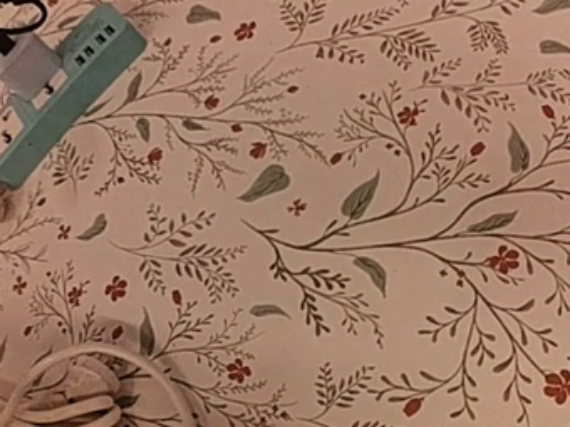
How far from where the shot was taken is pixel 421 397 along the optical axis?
0.935 ft

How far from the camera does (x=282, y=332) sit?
322 mm

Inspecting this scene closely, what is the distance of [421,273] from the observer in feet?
1.006

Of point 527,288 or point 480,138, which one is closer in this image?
point 527,288

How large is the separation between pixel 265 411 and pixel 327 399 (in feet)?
0.122

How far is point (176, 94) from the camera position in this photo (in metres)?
0.405

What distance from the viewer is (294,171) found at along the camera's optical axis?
353mm

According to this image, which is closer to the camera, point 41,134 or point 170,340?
point 170,340

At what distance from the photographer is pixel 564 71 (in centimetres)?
31.8

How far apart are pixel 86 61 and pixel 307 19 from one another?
0.167 metres

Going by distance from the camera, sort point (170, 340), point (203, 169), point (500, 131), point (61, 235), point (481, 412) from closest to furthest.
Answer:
1. point (481, 412)
2. point (500, 131)
3. point (170, 340)
4. point (203, 169)
5. point (61, 235)

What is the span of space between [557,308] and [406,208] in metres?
0.102

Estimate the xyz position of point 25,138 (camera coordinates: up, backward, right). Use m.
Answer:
(0.059, -0.406, -0.198)

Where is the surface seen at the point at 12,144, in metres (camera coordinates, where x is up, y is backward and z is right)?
(0.055, -0.406, -0.209)

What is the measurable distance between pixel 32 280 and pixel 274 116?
0.212m

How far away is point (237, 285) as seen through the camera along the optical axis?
1.117 ft

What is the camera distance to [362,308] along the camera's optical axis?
0.311 m

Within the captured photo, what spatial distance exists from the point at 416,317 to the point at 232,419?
4.76 inches

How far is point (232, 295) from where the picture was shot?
339mm

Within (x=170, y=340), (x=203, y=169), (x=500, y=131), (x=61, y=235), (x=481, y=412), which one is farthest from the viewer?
(x=61, y=235)

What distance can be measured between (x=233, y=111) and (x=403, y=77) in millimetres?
114

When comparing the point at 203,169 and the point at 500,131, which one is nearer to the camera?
the point at 500,131

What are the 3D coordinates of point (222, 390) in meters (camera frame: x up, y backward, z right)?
(-0.102, -0.322, -0.038)
